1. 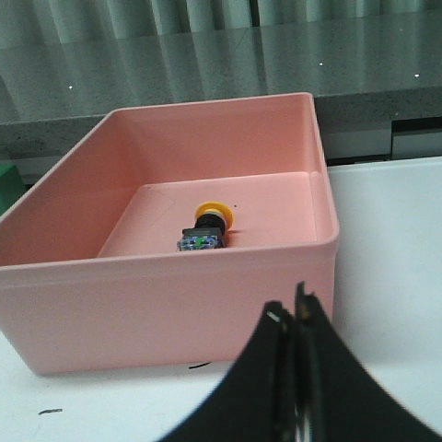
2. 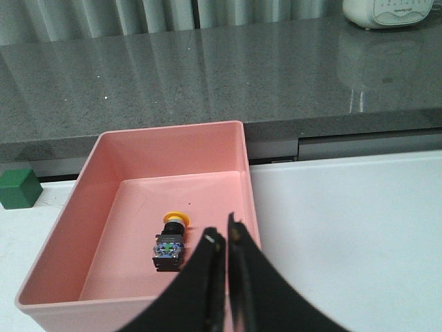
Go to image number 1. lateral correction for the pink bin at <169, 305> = Left
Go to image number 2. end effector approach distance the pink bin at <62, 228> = 25.5 cm
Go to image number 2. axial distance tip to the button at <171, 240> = 28.9 cm
